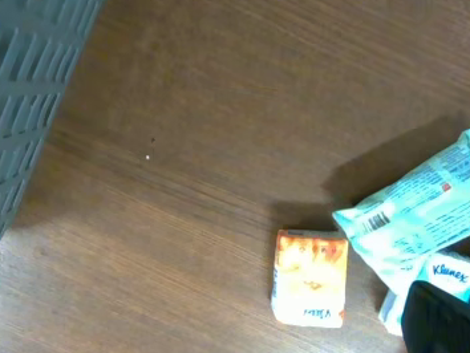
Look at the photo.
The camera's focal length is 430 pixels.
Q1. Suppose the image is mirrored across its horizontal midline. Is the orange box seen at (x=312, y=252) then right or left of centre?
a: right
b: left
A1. a

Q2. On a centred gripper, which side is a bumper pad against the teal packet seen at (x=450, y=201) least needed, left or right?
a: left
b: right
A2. a

